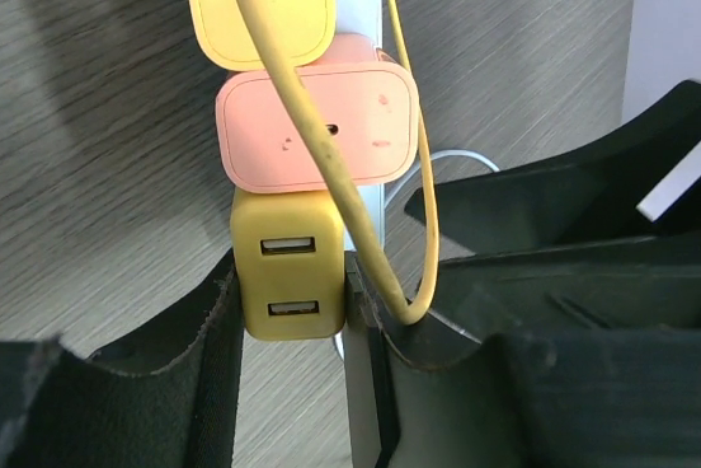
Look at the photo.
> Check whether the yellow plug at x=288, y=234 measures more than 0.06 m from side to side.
No
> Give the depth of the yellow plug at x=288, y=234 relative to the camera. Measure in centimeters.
11
